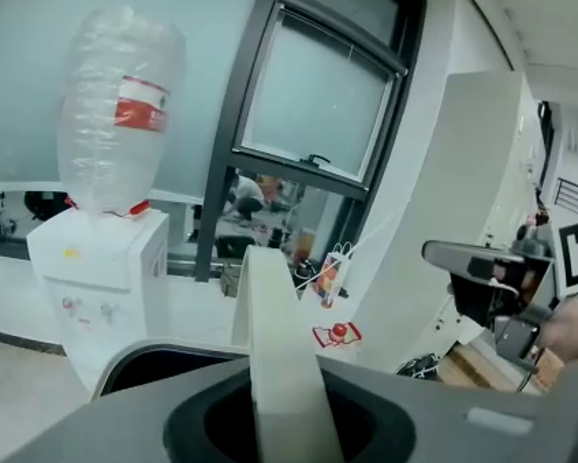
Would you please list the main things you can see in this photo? Water dispenser with bottle, window, tall pale cabinet, power strip, gripper parts, cables
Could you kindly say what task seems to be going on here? A gripper device seems to be being held or moved around in a room, but the exact task isn't clear.
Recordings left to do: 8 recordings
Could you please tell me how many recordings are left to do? 8 recordings
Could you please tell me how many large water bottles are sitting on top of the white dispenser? One bottle
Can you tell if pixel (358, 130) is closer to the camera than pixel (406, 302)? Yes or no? no
